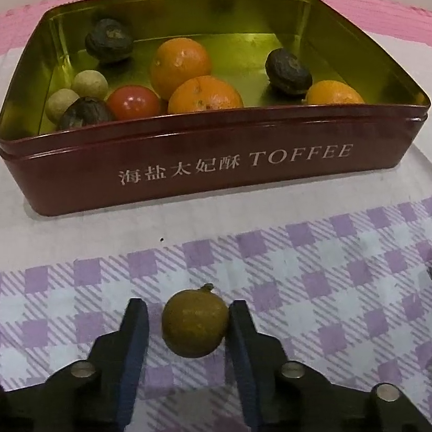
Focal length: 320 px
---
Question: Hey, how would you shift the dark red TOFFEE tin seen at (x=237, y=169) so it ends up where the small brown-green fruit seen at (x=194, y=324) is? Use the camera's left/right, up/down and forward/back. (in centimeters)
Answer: 2.2 centimetres to the left / 6.1 centimetres down / 4.6 centimetres back

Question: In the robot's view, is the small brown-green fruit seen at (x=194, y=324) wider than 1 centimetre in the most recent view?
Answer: yes

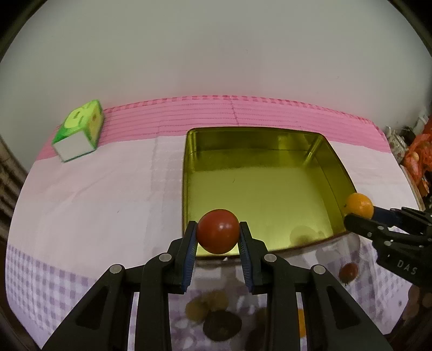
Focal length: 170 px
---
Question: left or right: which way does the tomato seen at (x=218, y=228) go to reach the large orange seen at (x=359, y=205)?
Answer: right

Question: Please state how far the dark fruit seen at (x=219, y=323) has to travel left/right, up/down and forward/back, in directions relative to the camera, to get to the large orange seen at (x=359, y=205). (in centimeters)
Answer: 14.6 centimetres to the right / 10.6 centimetres up / 1.3 centimetres forward

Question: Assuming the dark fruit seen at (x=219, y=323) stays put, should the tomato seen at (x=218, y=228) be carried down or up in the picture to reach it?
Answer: down

